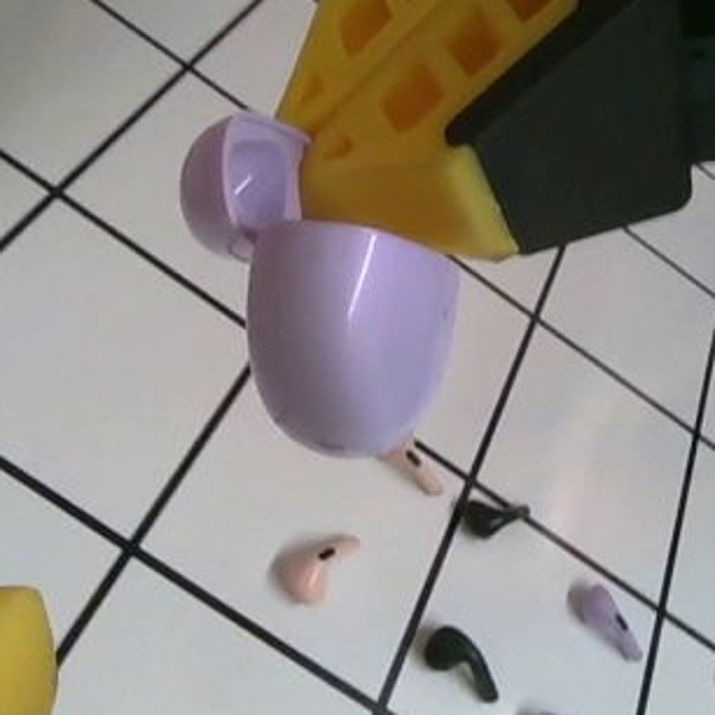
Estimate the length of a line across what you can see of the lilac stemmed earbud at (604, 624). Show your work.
Physical span ~ 3.2 cm
Opposite edges: (583, 588), (625, 658)
Apparent span = sqrt((625 - 583)**2 + (658 - 588)**2) = 82 px
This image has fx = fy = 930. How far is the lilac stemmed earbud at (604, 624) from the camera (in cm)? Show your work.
Distance = focal length * physical span / apparent span = 930 * 3.2 / 82 = 36.3 cm
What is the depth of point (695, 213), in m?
0.550
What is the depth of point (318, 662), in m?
0.310
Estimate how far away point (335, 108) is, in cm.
15.1
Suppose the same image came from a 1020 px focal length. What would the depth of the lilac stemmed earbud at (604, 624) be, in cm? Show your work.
Distance = focal length * physical span / apparent span = 1020 * 3.2 / 82 = 39.8 cm
